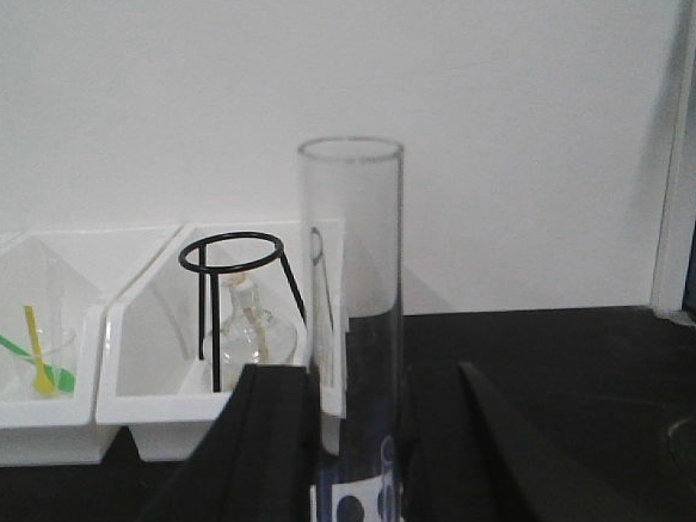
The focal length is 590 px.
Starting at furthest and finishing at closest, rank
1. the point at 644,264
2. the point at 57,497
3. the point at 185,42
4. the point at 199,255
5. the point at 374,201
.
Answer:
the point at 644,264 → the point at 185,42 → the point at 199,255 → the point at 57,497 → the point at 374,201

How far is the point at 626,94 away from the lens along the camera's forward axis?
21.42 inches

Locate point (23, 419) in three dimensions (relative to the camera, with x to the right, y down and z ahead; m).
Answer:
(-0.220, 0.108, 0.408)

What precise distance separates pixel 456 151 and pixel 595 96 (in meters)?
0.135

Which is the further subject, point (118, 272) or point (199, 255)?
point (118, 272)

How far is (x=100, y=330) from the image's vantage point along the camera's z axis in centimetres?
42.5

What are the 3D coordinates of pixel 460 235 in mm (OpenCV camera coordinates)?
(115, -26, 601)

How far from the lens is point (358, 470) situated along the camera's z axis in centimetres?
11.2

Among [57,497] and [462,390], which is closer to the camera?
[462,390]

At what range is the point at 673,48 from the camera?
20.74 inches

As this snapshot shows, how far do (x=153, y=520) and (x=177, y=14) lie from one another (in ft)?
1.767

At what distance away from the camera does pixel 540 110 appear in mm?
551

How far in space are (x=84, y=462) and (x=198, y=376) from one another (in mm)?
118

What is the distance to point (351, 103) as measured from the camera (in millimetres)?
554

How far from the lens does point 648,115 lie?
55.0cm

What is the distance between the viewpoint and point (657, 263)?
1.976 feet

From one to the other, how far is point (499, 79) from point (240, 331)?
1.071ft

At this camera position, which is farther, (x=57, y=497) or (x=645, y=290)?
(x=645, y=290)

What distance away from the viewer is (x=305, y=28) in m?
0.530

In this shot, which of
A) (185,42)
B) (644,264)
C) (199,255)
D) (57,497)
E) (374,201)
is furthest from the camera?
(644,264)

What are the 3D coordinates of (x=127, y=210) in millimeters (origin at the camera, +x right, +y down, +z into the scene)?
(-224, -51, 602)

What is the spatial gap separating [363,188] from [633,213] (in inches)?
22.21

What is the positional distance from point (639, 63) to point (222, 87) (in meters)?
0.384
